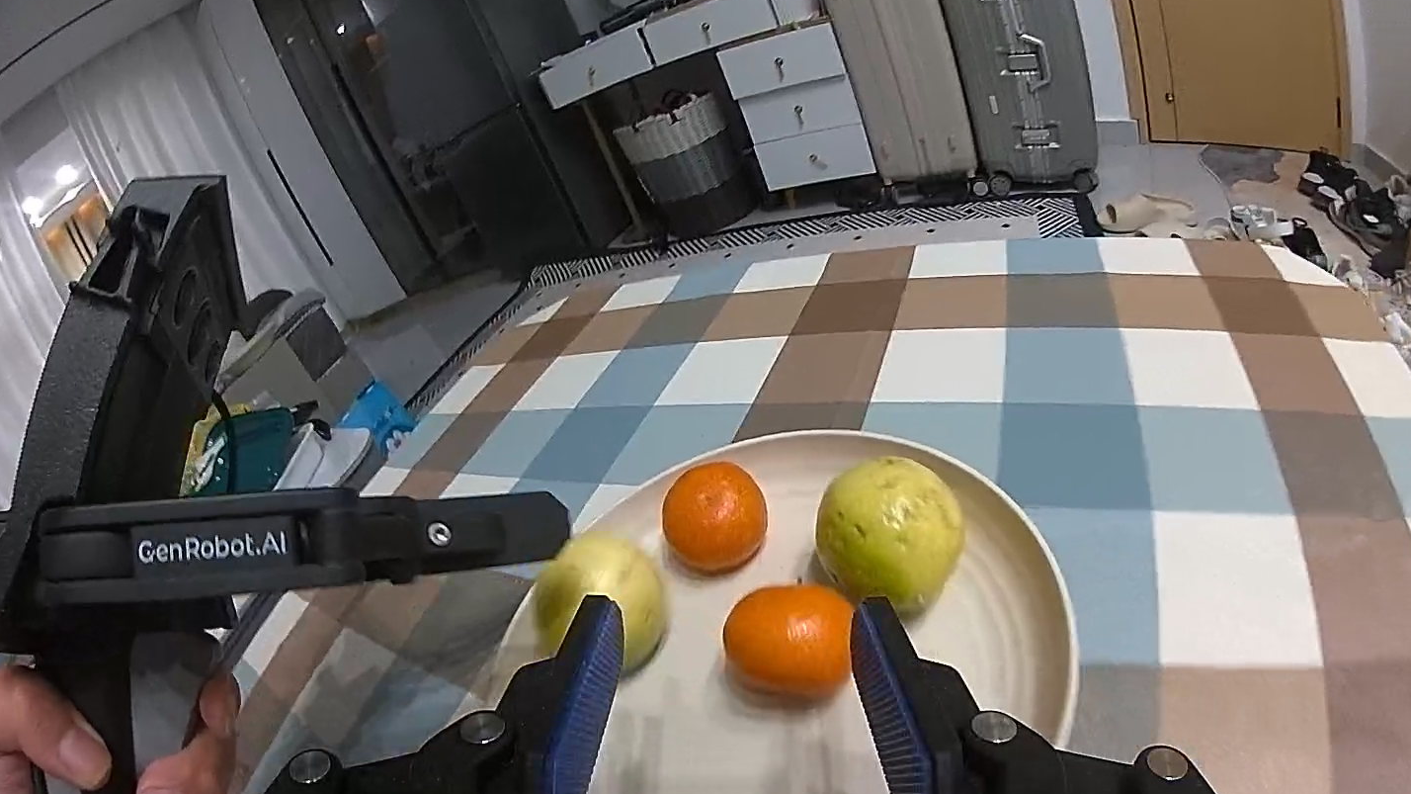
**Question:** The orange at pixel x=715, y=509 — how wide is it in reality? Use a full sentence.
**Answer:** Width-wise, the orange at pixel x=715, y=509 comes in at 40 millimetres.

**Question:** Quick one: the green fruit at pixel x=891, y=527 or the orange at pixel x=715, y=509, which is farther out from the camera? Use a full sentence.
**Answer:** Of the orange at pixel x=715, y=509 and the green fruit at pixel x=891, y=527, the more remote from the camera is the orange.

